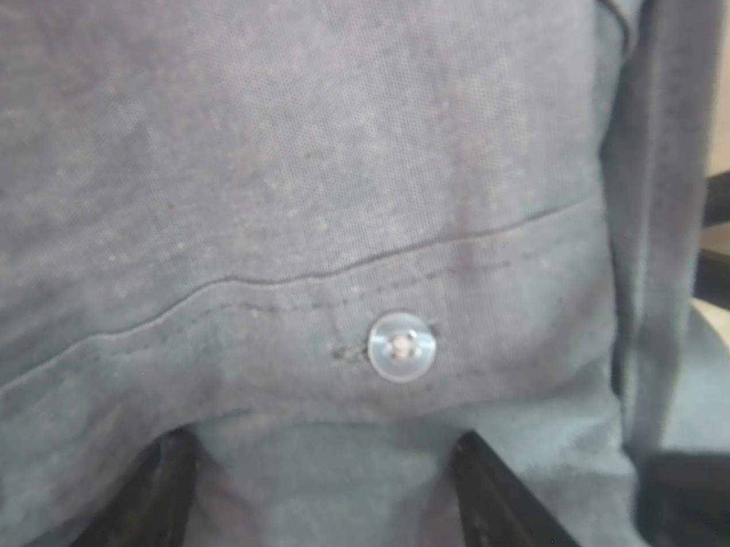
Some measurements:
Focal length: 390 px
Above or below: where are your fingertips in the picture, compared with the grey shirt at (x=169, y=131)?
below

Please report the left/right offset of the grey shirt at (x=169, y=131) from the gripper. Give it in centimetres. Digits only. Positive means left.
+2.7

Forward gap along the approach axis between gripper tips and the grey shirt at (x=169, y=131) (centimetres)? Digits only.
1.0

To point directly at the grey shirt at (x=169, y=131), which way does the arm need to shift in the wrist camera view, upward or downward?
up

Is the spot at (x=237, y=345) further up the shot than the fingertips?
yes

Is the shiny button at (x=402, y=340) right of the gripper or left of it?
right

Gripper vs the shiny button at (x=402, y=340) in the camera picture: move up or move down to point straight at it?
up

